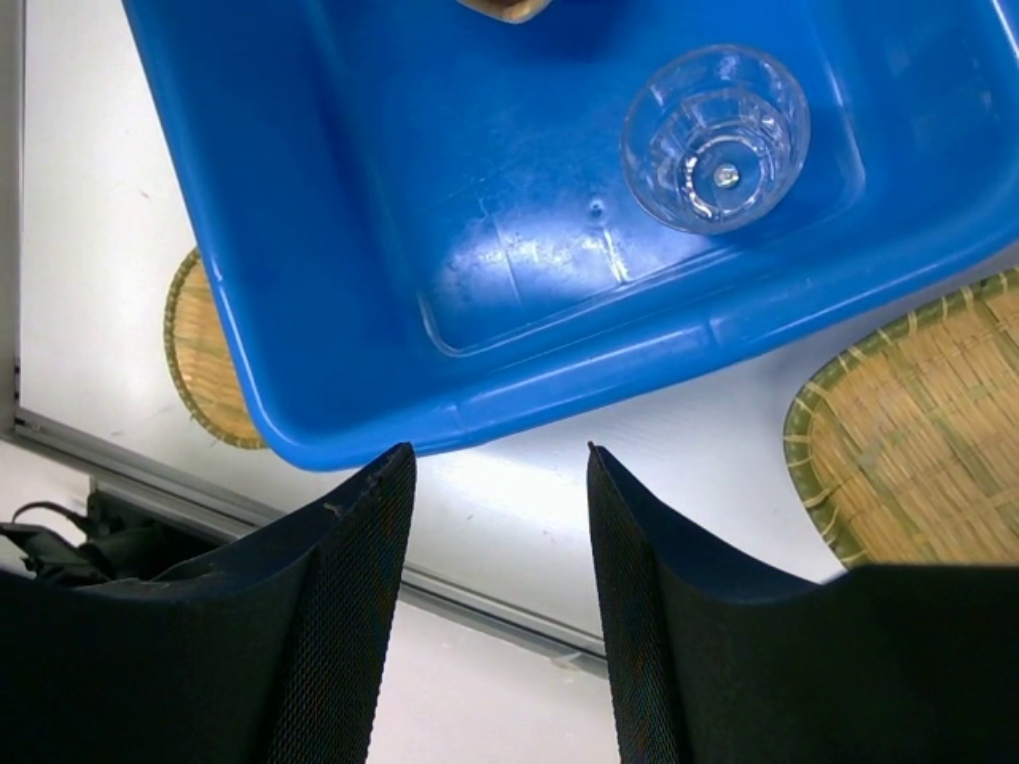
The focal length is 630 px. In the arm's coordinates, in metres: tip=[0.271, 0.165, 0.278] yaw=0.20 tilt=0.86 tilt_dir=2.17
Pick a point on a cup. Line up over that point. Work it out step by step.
Cup: at (717, 139)
Going straight down, the gripper lands at: (628, 400)
Error right in the picture ~ 0.013 m
Error up in the picture ~ 0.137 m
Picture right, in the arm's axes = (cos(yaw), sin(yaw)) = (cos(0.20), sin(0.20)) = (0.980, 0.199)
Picture up, in the arm's axes = (-sin(yaw), cos(yaw)) = (-0.199, 0.980)
Move = error right * picture right + error up * picture up = 0.013 * (0.980, 0.199) + 0.137 * (-0.199, 0.980) = (-0.015, 0.137) m
Target = tip + move = (0.271, 0.165) + (-0.015, 0.137) = (0.256, 0.302) m
Distance to move = sqrt((-0.015)**2 + 0.137**2) = 0.138 m
Lined up before moving (within 0.02 m)? 0.138 >= 0.02, so no
